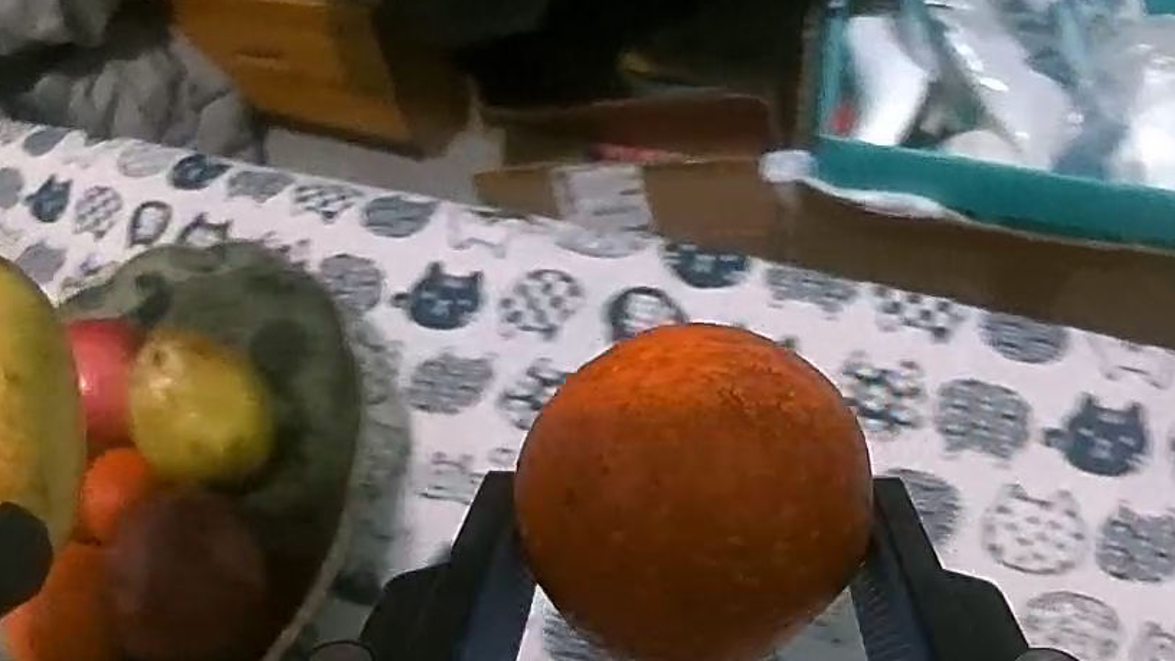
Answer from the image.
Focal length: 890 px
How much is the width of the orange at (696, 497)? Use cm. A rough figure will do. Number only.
4

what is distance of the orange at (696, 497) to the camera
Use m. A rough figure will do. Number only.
0.10

